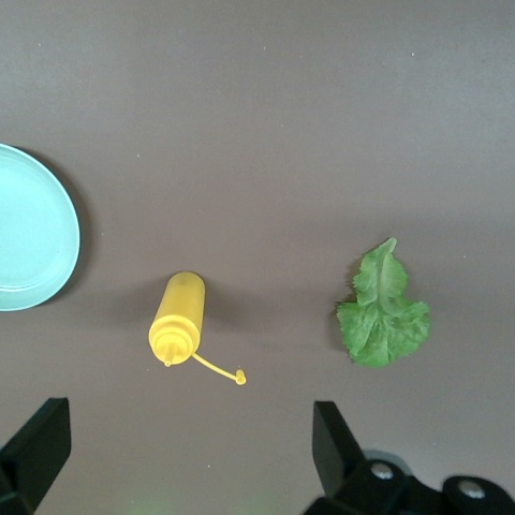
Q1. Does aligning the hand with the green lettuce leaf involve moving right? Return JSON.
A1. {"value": true}

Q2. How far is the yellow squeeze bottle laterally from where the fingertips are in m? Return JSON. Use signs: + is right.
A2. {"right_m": -0.027}

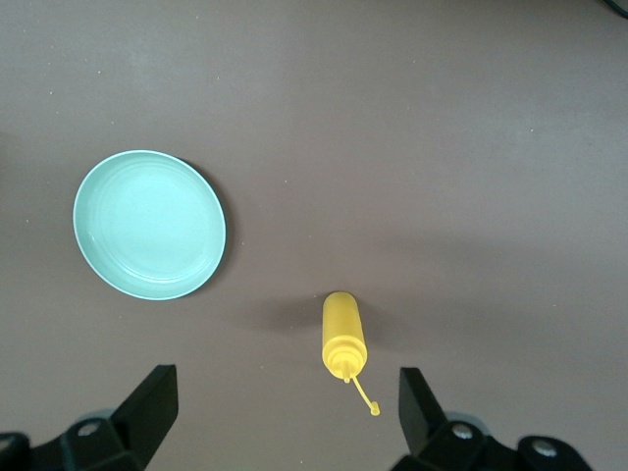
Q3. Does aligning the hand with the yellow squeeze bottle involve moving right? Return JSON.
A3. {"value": true}

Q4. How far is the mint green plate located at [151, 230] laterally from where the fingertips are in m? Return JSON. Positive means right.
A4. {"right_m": -0.207}

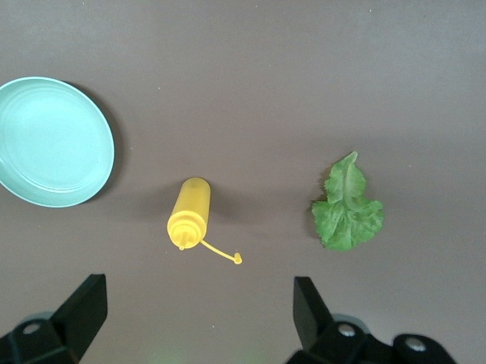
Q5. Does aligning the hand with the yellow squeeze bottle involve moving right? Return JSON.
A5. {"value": false}

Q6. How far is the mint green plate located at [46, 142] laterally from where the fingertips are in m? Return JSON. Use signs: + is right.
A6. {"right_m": -0.258}

